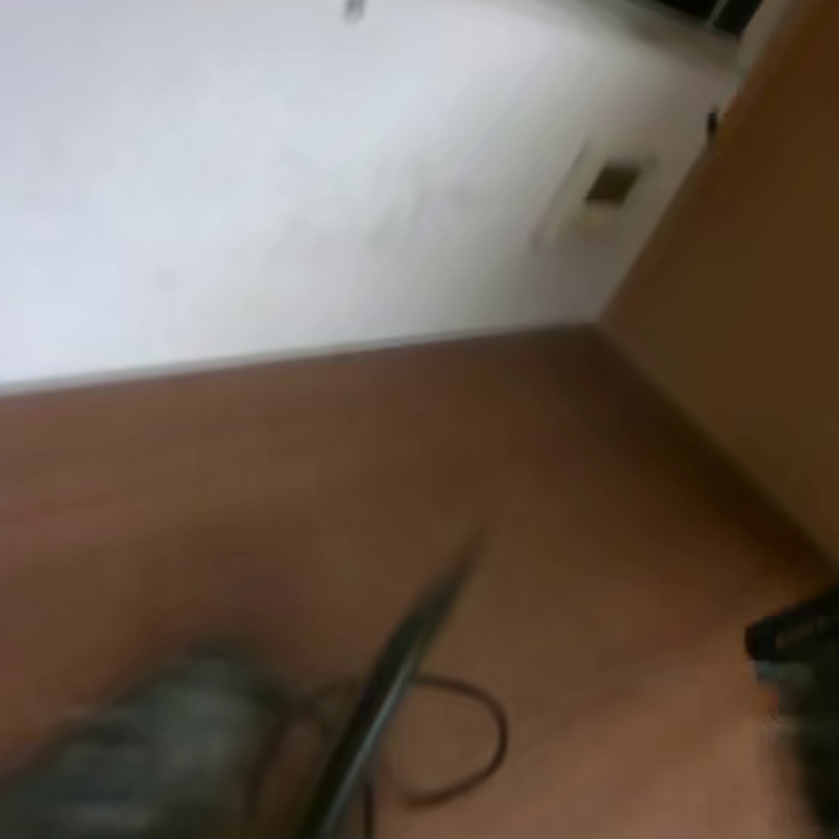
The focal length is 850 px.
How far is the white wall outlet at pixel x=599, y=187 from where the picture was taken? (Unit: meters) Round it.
0.95 meters
